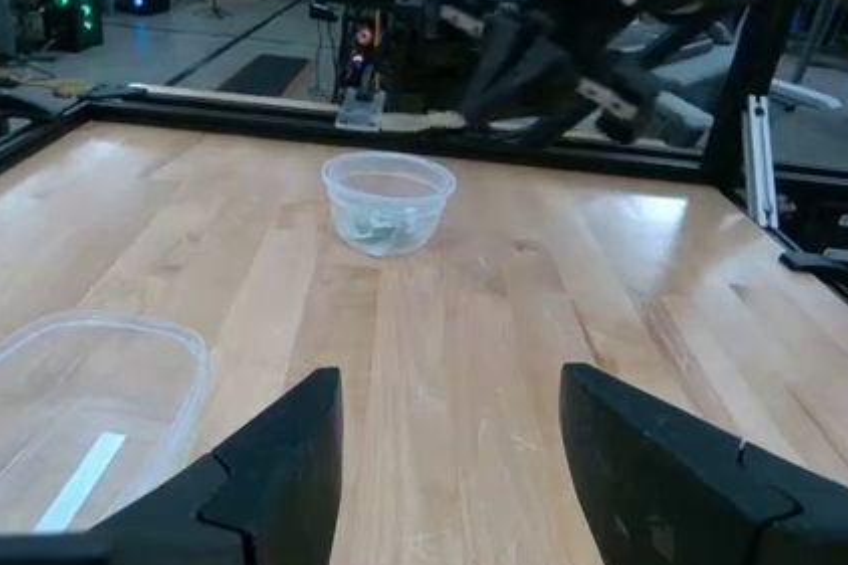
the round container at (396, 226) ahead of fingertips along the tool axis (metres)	0.390
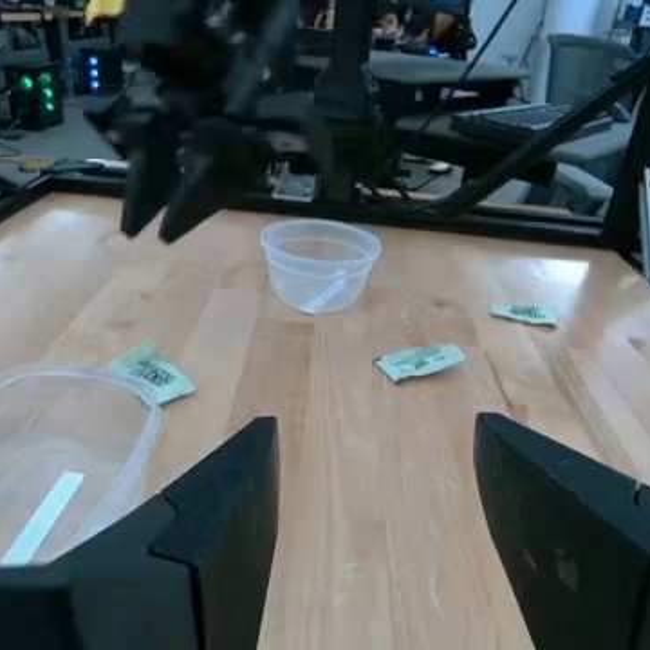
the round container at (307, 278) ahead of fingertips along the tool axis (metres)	0.389
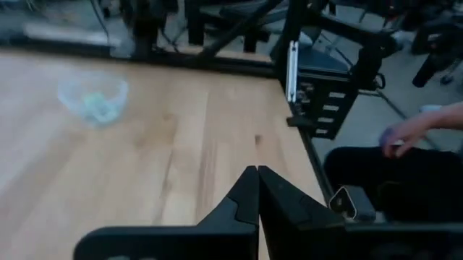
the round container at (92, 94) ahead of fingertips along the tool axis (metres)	0.301
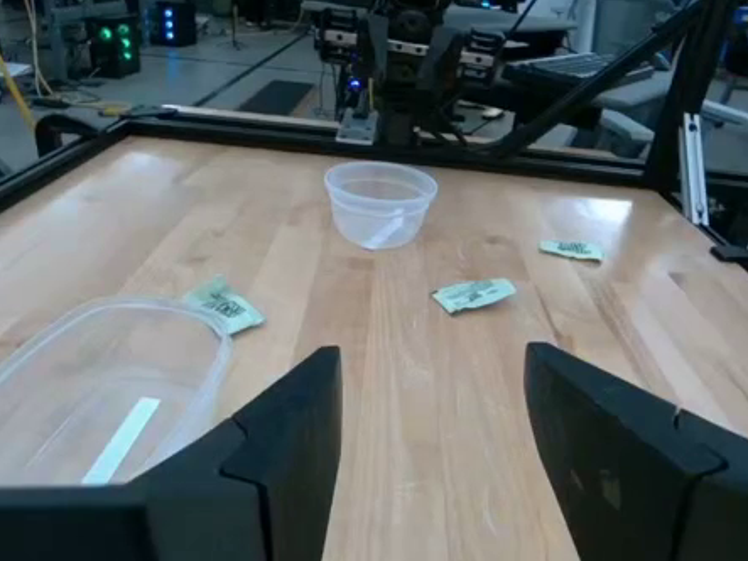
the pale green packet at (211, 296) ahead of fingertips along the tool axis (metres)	0.287
